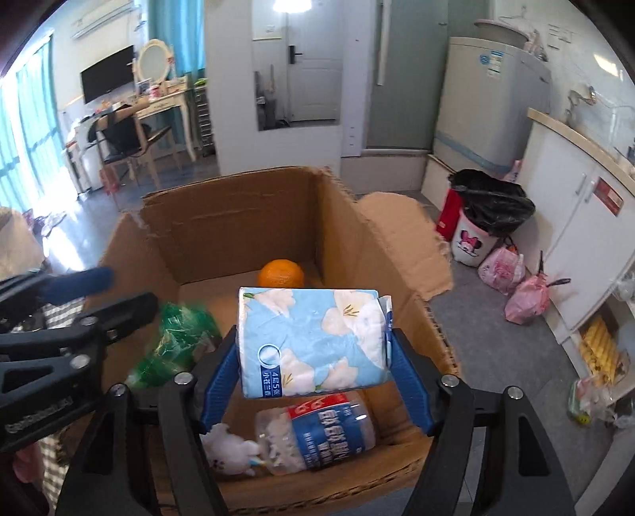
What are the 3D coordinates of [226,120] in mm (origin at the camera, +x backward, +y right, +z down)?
(-890, -408, -644)

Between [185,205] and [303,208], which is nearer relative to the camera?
[185,205]

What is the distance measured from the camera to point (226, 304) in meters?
0.31

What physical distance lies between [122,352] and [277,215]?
23.3 centimetres

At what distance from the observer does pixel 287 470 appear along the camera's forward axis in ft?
0.47

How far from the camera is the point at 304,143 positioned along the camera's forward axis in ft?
3.52

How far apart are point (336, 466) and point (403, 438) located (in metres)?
0.06

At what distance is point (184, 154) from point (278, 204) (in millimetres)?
2402

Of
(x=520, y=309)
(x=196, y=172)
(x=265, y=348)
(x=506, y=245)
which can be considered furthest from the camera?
(x=196, y=172)

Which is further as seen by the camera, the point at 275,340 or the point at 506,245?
the point at 506,245

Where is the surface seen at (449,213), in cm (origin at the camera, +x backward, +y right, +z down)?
(-104.7, 63.9, -25.7)

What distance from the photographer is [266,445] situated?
0.502ft

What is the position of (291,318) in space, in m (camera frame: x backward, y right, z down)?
(-0.109, -0.012, 0.024)

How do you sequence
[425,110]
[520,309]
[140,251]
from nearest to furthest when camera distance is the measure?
[140,251], [520,309], [425,110]

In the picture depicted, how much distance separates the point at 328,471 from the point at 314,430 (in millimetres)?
38

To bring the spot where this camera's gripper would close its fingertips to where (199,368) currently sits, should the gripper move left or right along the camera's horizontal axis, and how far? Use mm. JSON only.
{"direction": "left", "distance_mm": 47}

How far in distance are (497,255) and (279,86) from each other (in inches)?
113.59

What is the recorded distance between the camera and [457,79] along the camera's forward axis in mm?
832

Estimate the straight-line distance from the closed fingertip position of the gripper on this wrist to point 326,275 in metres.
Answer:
0.19

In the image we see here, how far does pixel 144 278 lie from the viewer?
0.23m

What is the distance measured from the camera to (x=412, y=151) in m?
1.28

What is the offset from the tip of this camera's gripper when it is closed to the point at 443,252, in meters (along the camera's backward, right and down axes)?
(-0.019, 0.083, -0.046)

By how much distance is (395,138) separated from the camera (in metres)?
1.21

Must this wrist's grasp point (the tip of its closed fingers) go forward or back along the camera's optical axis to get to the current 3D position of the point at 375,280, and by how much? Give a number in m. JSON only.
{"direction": "forward", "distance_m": 0.061}

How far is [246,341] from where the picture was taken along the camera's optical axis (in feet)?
0.32

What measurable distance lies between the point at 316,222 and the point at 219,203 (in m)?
0.13

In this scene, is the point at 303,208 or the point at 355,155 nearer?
the point at 303,208
